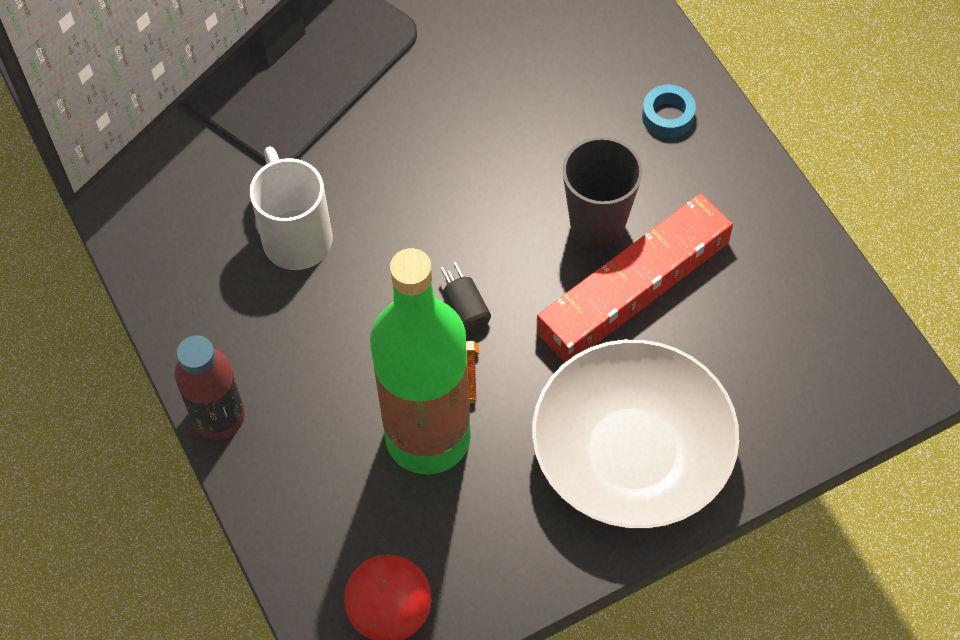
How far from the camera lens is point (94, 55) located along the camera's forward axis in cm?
140.5

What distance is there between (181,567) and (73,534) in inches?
5.72

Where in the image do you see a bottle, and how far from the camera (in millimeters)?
(208, 389), 1415 millimeters

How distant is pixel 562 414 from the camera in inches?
58.42

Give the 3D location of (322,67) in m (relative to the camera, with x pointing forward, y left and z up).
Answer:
(1.674, 0.157, 0.251)

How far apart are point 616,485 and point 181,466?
2.750 feet

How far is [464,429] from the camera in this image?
144.3 centimetres

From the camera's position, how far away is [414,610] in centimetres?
136.4

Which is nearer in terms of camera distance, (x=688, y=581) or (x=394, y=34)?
(x=394, y=34)

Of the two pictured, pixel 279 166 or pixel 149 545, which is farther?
pixel 149 545

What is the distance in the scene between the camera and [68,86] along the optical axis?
140.0cm

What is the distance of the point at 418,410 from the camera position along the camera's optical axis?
53.56 inches

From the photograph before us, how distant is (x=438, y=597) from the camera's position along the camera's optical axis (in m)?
1.425

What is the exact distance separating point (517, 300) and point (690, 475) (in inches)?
9.18

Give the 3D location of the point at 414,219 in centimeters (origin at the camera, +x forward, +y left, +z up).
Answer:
(160.1, 6.2, 9.6)

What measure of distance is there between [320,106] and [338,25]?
100mm

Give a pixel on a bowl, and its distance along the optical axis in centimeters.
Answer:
(635,433), 148.9 centimeters

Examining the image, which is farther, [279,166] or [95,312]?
[95,312]

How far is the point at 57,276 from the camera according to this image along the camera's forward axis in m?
2.272
